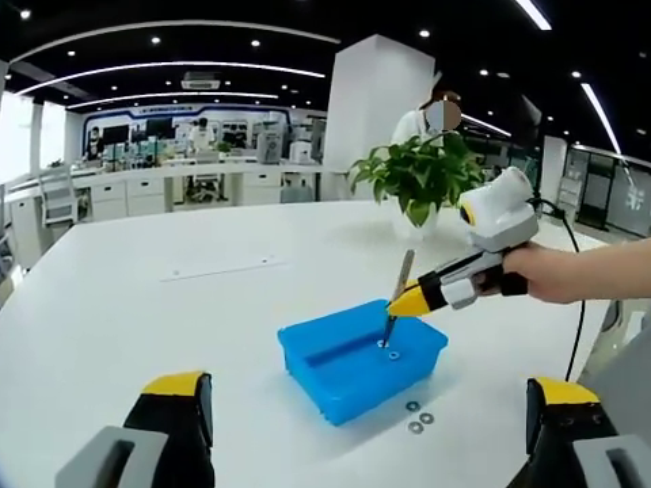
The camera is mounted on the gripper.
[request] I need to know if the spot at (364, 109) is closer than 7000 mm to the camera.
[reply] Yes
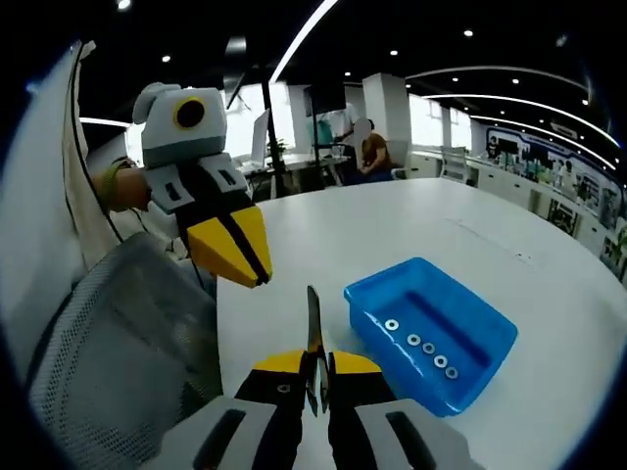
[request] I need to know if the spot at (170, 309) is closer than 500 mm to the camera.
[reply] Yes
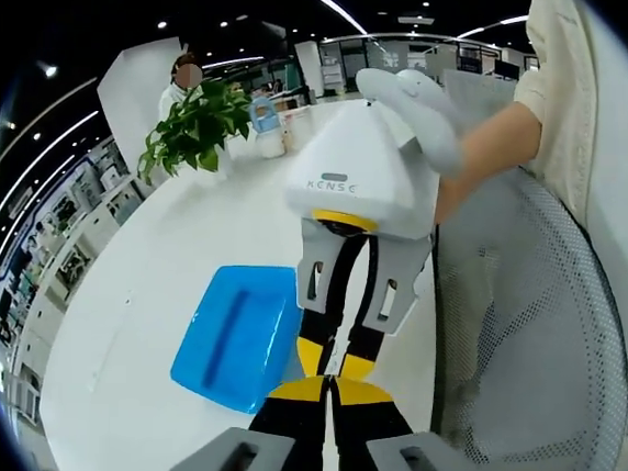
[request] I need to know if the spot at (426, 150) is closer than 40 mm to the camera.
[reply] No
